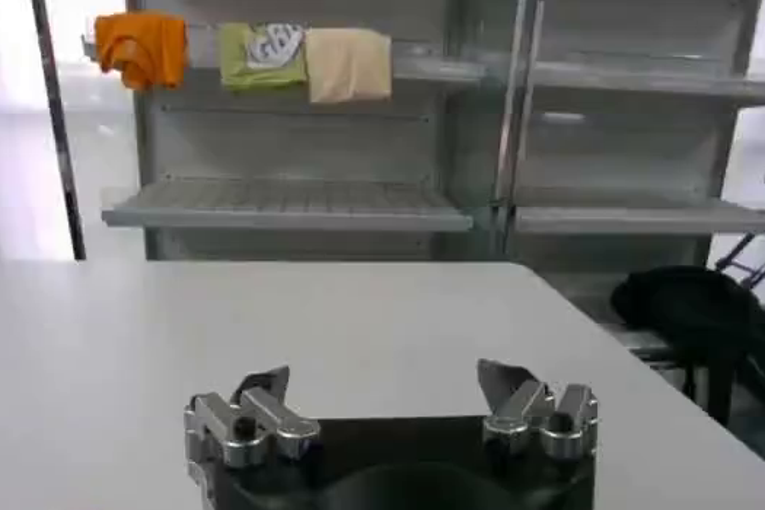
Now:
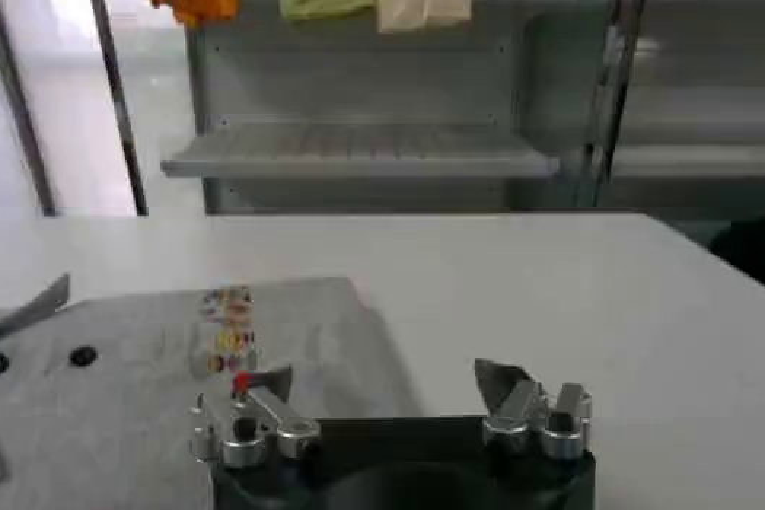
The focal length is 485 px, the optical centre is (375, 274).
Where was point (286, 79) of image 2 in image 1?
[229, 138]
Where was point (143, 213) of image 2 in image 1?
[81, 258]
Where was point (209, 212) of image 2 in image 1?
[149, 258]
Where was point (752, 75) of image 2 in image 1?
[637, 149]
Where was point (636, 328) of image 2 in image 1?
[484, 351]
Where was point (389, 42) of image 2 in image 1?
[322, 112]
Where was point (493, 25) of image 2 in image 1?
[417, 98]
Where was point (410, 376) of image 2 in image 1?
[295, 387]
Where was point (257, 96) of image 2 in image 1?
[200, 153]
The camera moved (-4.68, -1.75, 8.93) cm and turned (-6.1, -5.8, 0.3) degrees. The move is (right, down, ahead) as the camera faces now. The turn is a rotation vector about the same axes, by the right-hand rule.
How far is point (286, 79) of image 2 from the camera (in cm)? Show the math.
In image 1: (229, 138)
Lens distortion: small
Without the rotation = (229, 138) rotated by (6.1, 5.8, -0.3) degrees = (276, 85)
Shift in x = 276 - 286 = -10 px
Pixels from centre = 276 - 375 = -99 px
Depth = (focal length * move right - pixels from centre * move ahead) / shift = (485 * (-4.68) - (-99) * 8.93) / (-10) = (-2269.8 - (-884.07)) / (-10) = -1385.73 / (-10) = 138.6 cm
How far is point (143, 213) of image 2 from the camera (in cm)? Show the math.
In image 1: (81, 258)
Lens distortion: small
Without the rotation = (81, 258) rotated by (6.1, 5.8, -0.3) degrees = (142, 209)
Shift in y = 209 - 213 = -4 px, too small to triangulate
Estimated depth ~ 102.0 cm
